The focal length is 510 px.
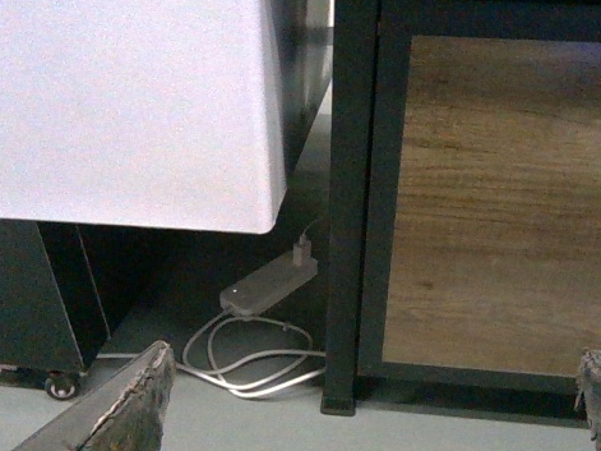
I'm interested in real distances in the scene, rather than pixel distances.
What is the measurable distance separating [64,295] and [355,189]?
0.440 meters

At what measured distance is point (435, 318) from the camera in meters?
0.608

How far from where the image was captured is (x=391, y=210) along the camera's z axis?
1.795 ft

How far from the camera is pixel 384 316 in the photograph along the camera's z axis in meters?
0.620

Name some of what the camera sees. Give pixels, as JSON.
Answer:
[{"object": "coiled cable", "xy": [249, 372]}, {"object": "white cabinet", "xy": [88, 72]}, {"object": "black corner post", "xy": [350, 174]}]

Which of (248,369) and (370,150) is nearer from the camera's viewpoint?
(370,150)

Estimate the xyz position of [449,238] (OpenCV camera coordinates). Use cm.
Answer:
(16.4, 1.4, 55.1)

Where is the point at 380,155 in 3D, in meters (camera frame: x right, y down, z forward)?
(0.082, -0.071, 0.518)

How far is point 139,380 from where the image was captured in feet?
0.280

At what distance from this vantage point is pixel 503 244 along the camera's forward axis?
0.543 metres

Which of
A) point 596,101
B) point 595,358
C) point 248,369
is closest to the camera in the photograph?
point 595,358

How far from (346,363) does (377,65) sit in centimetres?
39.6

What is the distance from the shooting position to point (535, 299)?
0.570 metres

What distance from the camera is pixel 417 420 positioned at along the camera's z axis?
0.739 metres

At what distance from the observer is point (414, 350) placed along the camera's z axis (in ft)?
2.096

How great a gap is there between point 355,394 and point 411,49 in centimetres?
48.5

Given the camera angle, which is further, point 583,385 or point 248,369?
point 248,369

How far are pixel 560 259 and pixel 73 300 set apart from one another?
2.101ft
